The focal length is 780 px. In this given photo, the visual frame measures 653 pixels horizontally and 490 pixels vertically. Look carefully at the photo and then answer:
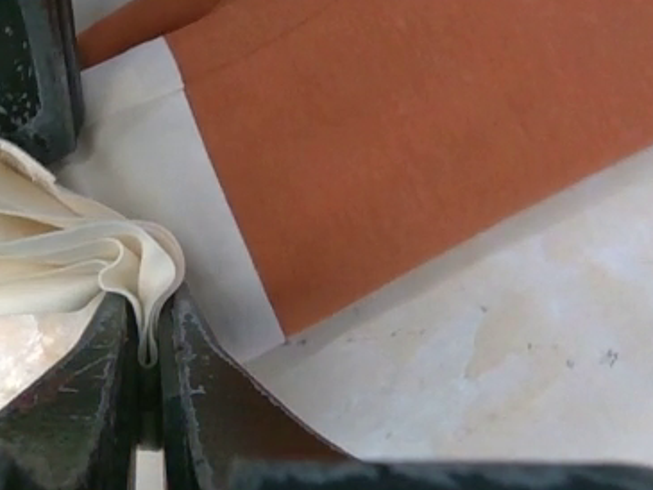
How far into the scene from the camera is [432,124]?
17.0 cm

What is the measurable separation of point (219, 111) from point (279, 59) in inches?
0.69

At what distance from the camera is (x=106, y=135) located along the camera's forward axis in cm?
15.9

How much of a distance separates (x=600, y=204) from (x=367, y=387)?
6.4cm

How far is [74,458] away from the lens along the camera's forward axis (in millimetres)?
70

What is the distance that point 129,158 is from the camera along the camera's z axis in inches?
6.27

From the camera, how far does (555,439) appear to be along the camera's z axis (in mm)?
175

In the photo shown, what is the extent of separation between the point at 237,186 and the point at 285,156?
0.040 feet

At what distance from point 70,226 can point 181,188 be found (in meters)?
0.028

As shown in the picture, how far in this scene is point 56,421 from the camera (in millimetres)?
80

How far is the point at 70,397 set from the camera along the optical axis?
0.287 feet

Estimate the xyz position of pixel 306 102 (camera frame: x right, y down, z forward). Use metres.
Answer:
(-0.005, -0.030, 0.166)

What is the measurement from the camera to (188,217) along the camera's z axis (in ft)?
0.523

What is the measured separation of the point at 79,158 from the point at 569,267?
107 millimetres

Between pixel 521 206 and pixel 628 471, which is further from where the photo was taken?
pixel 521 206

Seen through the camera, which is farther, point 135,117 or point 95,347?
point 135,117

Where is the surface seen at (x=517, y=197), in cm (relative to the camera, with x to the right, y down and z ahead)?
(3.9, -1.0, 17.2)

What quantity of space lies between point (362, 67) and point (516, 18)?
0.116 feet

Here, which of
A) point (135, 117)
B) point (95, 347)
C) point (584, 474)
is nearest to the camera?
point (584, 474)

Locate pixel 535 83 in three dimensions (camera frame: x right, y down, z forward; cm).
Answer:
(4.4, -3.5, 17.5)

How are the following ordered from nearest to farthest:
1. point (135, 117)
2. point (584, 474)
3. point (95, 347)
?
point (584, 474), point (95, 347), point (135, 117)

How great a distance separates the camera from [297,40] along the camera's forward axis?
0.168m
